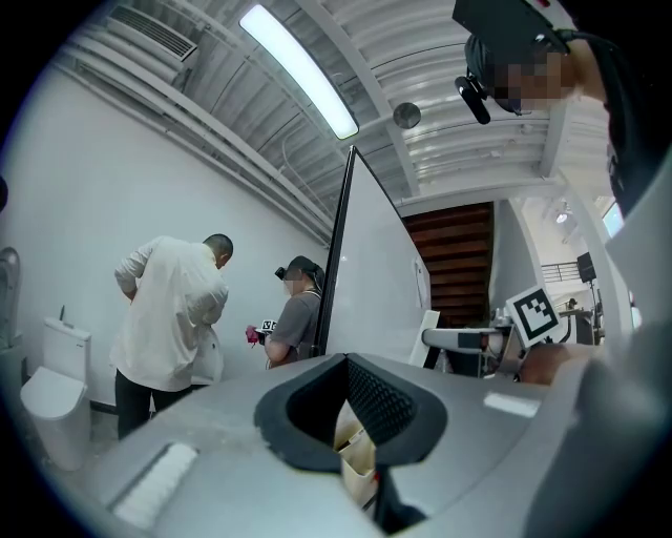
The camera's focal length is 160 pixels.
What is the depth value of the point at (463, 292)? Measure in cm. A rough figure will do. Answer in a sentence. Along the camera's viewing axis, the point at (463, 292) is 211 centimetres out.
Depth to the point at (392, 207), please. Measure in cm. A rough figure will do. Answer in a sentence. The range from the camera to the point at (392, 207) is 64 centimetres.
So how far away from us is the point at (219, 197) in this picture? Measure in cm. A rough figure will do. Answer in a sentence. The z-distance from the camera to the point at (219, 197) is 142 centimetres.
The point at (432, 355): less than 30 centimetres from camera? yep
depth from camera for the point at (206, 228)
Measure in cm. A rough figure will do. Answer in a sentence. The depth of the point at (206, 228) is 130 centimetres.
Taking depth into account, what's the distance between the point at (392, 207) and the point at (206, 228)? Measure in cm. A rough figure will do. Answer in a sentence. The vector from the point at (392, 207) to the point at (206, 228) has a length of 171 centimetres.
